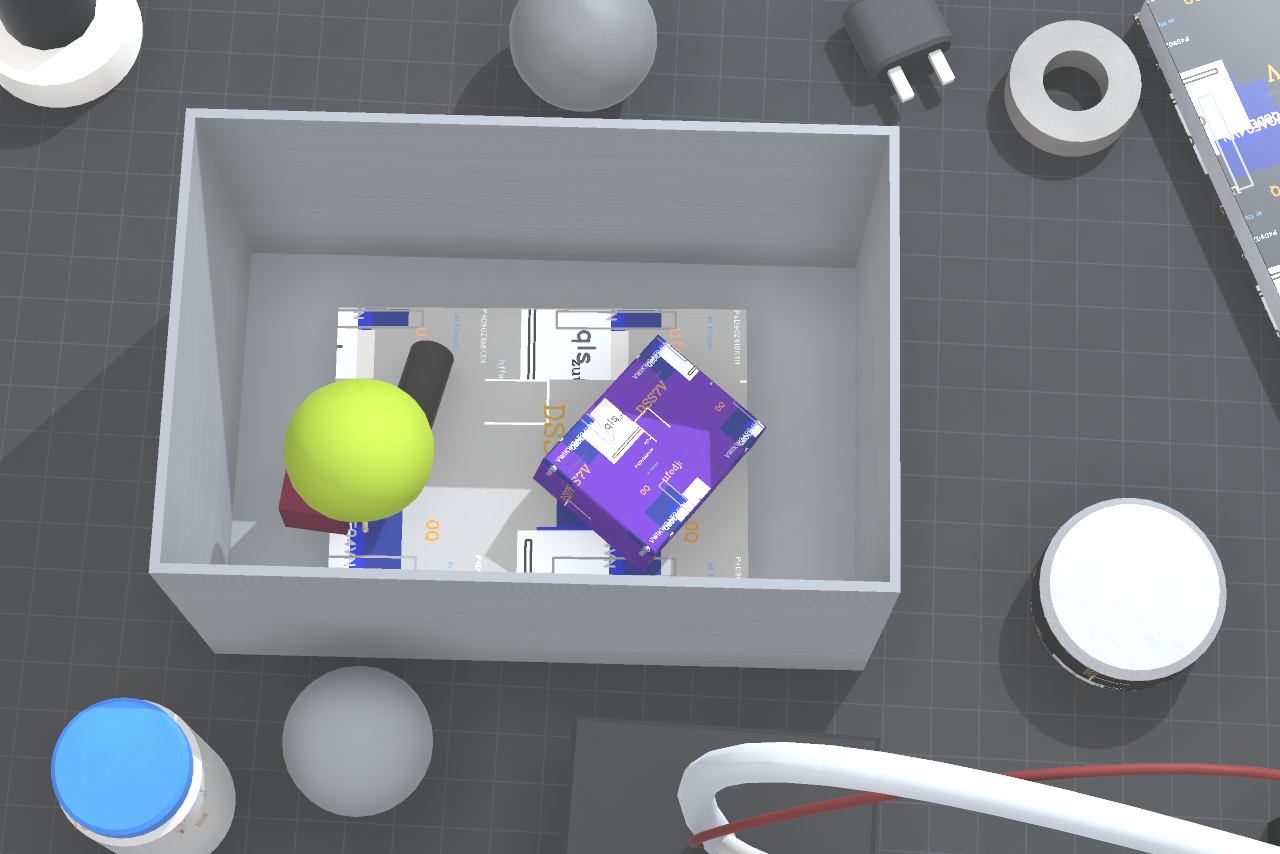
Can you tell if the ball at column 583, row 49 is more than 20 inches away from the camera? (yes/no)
Yes
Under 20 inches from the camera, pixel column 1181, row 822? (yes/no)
No
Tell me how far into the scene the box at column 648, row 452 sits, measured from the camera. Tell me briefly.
Estimated at 45.5 inches.
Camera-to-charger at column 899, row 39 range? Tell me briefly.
It's 49.0 inches away.
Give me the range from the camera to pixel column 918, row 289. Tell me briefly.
The depth is 48.6 inches.
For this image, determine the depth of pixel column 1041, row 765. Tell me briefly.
Around 46.1 inches.
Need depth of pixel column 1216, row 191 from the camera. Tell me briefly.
Pixel column 1216, row 191 sits about 49.1 inches away.
